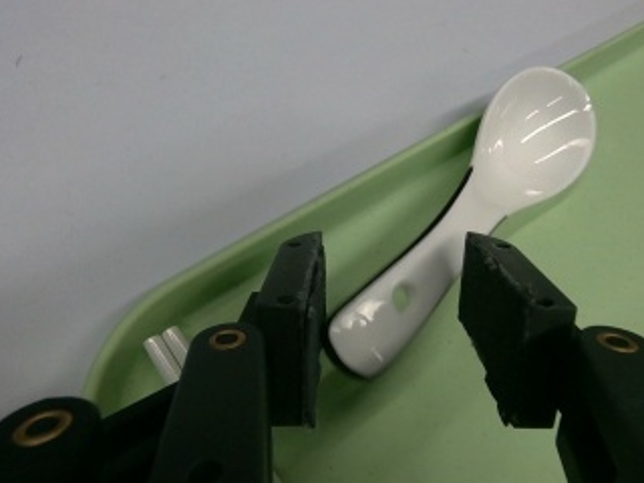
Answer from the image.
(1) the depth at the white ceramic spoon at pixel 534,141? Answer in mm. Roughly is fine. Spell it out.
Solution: One hundred fifty-three millimetres.
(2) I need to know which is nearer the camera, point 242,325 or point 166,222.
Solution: Point 242,325.
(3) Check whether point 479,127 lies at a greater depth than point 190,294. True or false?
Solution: True.
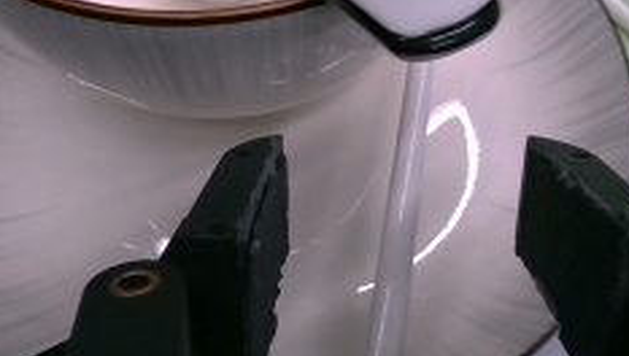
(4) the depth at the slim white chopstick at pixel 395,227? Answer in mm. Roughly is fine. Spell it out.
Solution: One hundred forty-six millimetres.
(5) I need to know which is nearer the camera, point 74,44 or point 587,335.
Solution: Point 587,335.
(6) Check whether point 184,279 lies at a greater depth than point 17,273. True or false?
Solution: False.
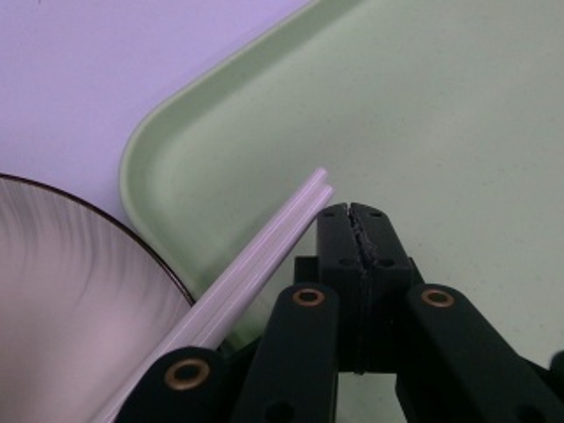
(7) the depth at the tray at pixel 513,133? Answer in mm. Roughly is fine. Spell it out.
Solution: One hundred forty-three millimetres.
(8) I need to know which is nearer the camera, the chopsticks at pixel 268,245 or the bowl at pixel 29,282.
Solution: The chopsticks.
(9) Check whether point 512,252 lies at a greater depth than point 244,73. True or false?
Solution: False.
